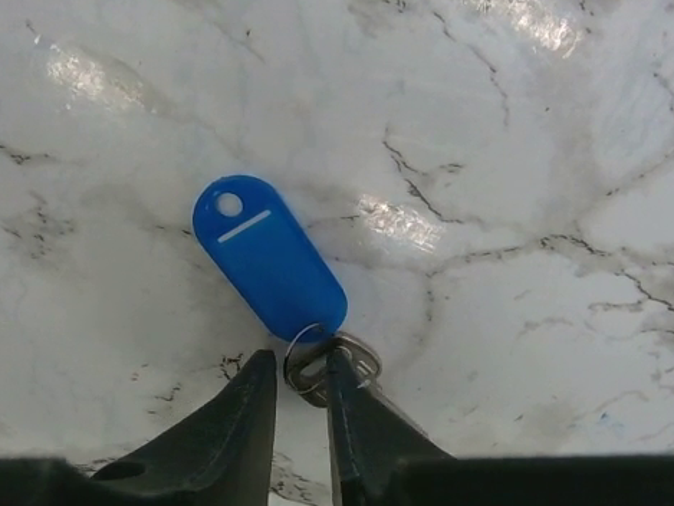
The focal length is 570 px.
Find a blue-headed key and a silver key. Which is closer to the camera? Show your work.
Blue-headed key: pixel (247, 229), depth: about 12.9 cm
Silver key: pixel (305, 371), depth: about 15.5 cm
Comparison: 12.9 < 15.5
Answer: blue-headed key
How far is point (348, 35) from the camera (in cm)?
11.2
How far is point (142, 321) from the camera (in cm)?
14.4
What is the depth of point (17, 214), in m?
0.126
